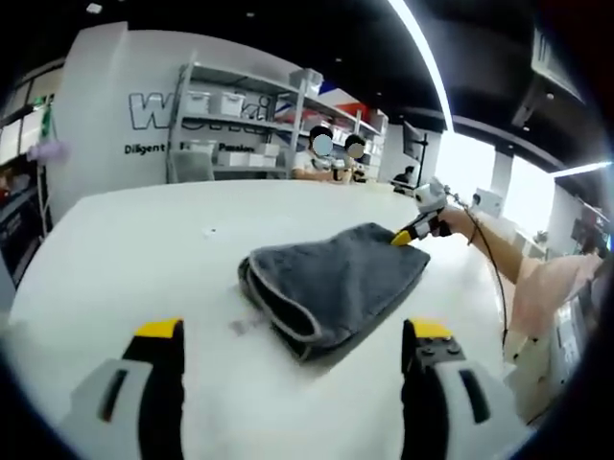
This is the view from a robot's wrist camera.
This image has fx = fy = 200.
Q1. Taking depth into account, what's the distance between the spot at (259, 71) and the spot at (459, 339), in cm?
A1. That's roughly 338cm.

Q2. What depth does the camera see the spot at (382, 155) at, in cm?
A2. Somewhere near 543cm.

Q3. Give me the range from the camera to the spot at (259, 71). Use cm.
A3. I'd estimate 226cm.

